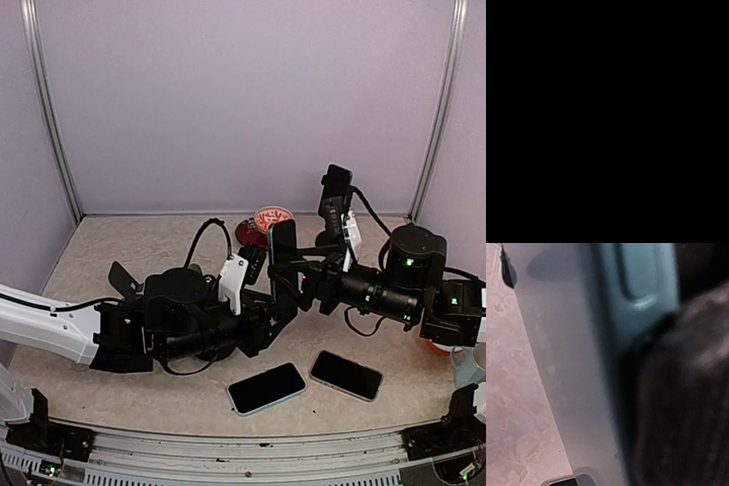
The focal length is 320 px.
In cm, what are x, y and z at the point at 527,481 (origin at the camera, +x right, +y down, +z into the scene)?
(-8.8, 13.0, 33.0)

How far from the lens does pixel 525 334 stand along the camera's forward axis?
0.512 meters

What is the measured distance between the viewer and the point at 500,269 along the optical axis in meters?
0.640

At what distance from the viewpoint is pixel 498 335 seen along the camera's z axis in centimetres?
48.7

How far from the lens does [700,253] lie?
0.357ft

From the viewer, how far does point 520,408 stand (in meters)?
0.400

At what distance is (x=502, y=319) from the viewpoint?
52.0 cm

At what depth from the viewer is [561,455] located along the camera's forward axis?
14.60 inches

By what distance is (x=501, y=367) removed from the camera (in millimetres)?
440

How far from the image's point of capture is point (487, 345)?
464 millimetres

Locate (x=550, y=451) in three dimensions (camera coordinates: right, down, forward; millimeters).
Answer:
(-67, 104, 370)

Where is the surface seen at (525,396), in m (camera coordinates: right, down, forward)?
(-0.110, 0.044, 0.419)
